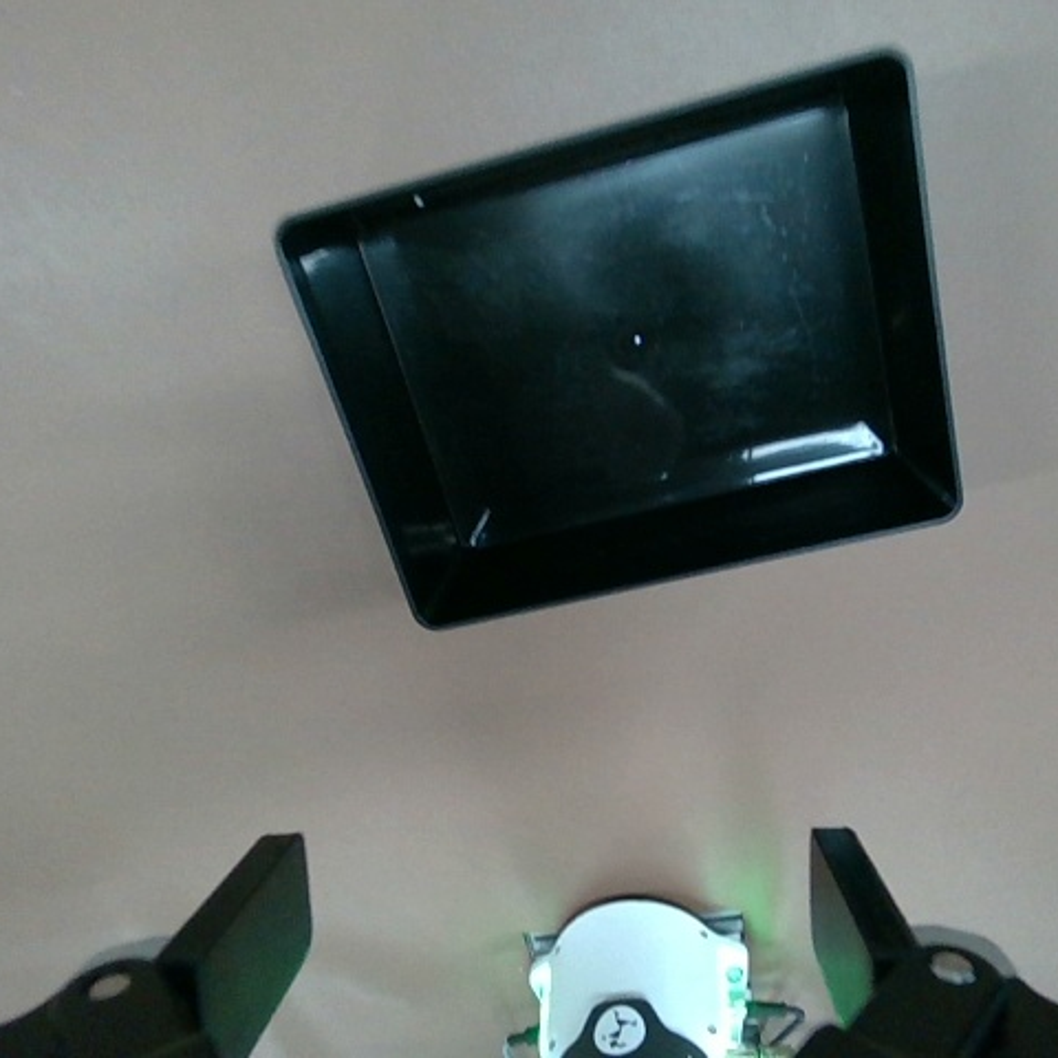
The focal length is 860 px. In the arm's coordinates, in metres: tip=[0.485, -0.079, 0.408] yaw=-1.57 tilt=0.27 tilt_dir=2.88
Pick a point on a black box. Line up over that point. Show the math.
Black box: pixel (909, 285)
Spot straight below the gripper: (636, 385)
Gap right in the image ≈ 0.150 m
Gap up in the image ≈ 0.068 m
Image right, in the arm's axes = (cos(yaw), sin(yaw)) = (cos(-1.57), sin(-1.57)) = (0.001, -1.000)
Image up, in the arm's axes = (-sin(yaw), cos(yaw)) = (1.000, 0.001)
Move = gap right × image right + gap up × image up = 0.150 × (0.001, -1.000) + 0.068 × (1.000, 0.001) = (0.068, -0.150) m
New position = tip + move = (0.485, -0.079) + (0.068, -0.150) = (0.553, -0.229) m
Length of the move = √(0.068² + (-0.150)²) = 0.165 m
Lined up before moving (within 0.02 m)? 0.165 ≥ 0.02, so no
